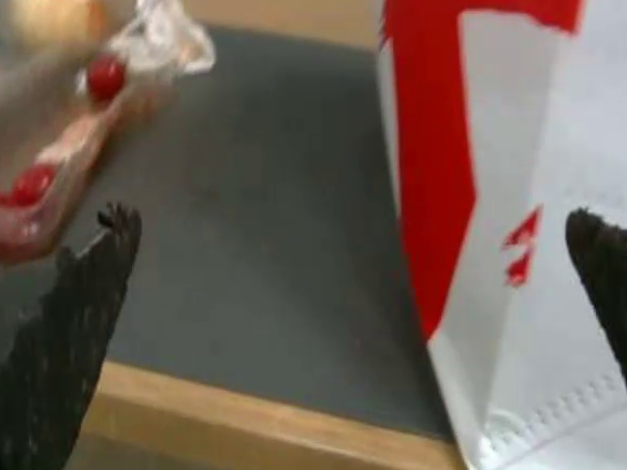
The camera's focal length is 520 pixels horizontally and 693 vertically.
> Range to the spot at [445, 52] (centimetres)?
18.3 cm
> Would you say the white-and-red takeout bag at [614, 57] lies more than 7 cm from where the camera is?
yes
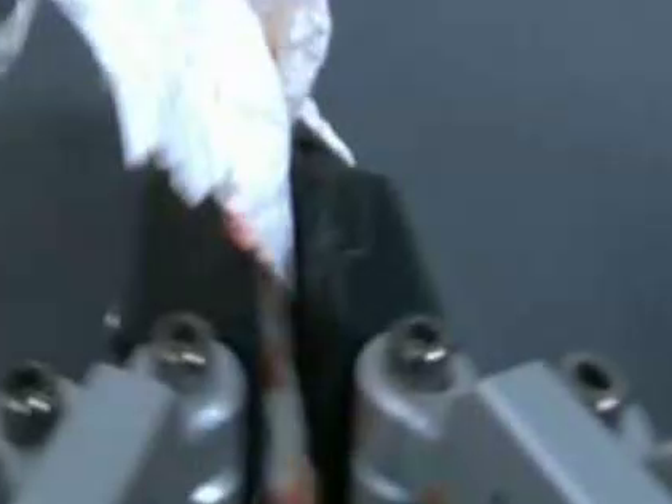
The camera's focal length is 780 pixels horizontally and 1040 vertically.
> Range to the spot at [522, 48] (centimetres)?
19.5 cm
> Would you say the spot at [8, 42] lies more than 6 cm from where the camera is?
yes
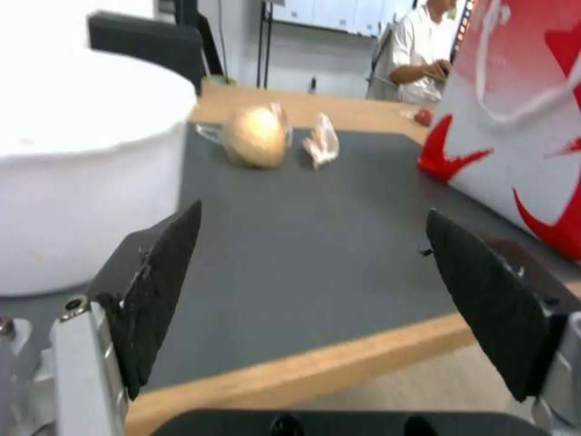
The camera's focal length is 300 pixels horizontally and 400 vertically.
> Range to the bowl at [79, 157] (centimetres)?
16.4 cm
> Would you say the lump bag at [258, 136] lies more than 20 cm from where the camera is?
yes
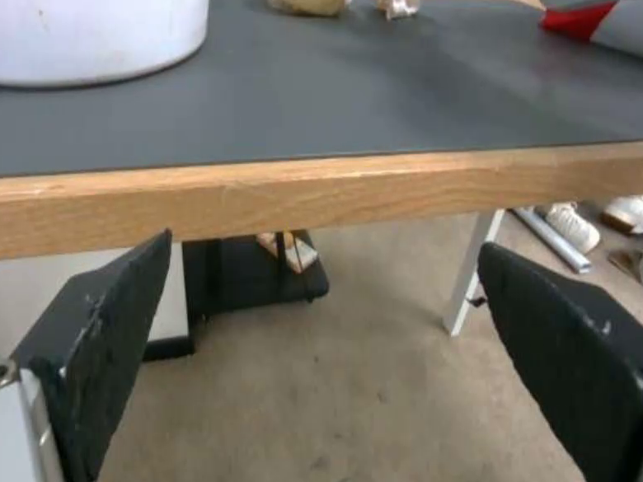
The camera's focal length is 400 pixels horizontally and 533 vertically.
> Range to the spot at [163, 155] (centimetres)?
17.5 cm
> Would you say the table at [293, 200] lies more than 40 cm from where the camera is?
no
